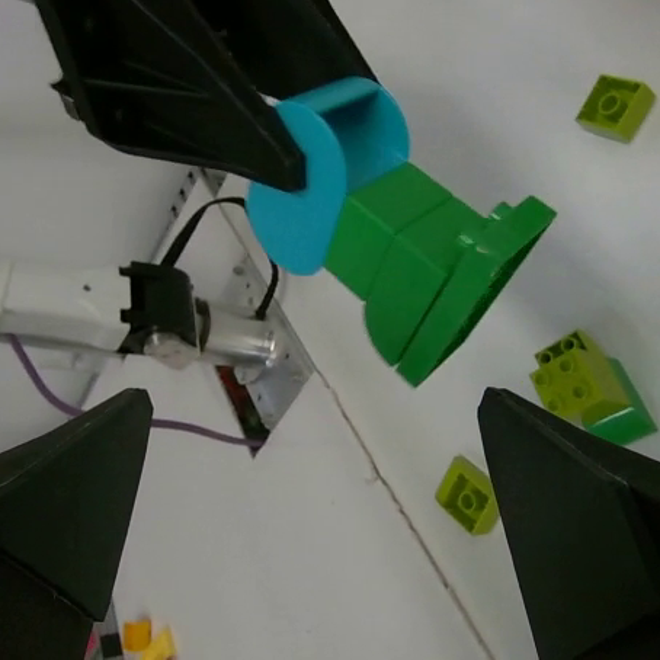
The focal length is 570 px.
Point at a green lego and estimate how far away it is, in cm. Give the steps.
Pixel: (615, 108)
Edges: (602, 134), (631, 80)
Size in pixels = √((631 - 602)² + (134 - 80)²) = 61 px
Actual size ≈ 3.6 cm
Distance from the camera = focal length · actual size / size in pixels = 570 · 3.6 / 61 = 33.6 cm
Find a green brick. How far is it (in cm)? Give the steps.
Pixel: (406, 194)
Edges: (334, 274), (420, 170)
Size in pixels = √((420 - 334)² + (274 - 170)²) = 135 px
Actual size ≈ 4.1 cm
Distance from the camera = focal length · actual size / size in pixels = 570 · 4.1 / 135 = 17.3 cm
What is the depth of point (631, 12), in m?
0.37
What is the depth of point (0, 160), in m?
0.74
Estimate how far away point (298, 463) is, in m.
0.55
